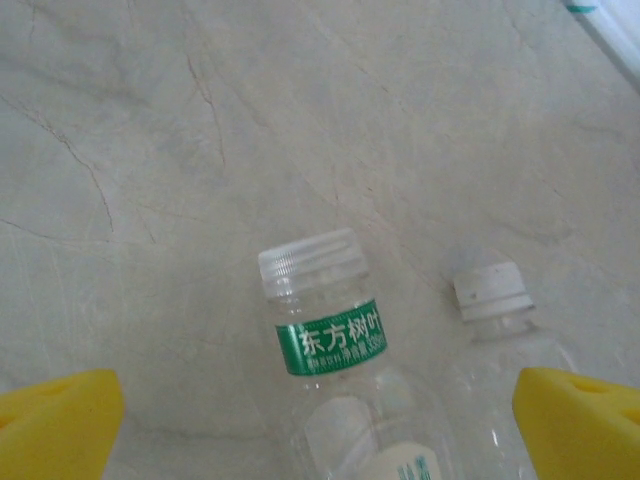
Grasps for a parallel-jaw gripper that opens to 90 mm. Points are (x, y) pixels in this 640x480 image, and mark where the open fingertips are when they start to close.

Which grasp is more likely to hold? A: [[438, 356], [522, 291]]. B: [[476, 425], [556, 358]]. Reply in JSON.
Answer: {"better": "A", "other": "slips"}

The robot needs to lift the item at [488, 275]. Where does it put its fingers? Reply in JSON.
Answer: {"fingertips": [[457, 241], [519, 387]]}

